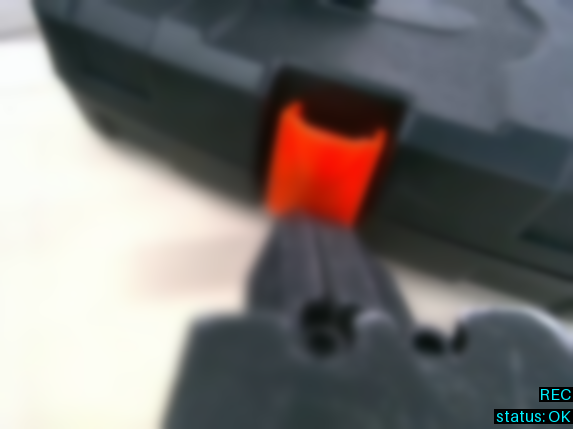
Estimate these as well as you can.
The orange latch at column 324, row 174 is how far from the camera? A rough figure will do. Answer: roughly 92 mm
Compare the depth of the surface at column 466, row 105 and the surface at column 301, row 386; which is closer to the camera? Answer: the surface at column 301, row 386
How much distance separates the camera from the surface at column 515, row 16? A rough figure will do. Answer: roughly 120 mm
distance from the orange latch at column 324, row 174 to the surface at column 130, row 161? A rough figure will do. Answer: roughly 96 mm
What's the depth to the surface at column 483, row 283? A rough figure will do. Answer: roughly 114 mm
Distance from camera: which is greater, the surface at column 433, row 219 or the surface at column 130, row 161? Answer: the surface at column 130, row 161
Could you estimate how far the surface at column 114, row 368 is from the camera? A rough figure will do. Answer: roughly 101 mm
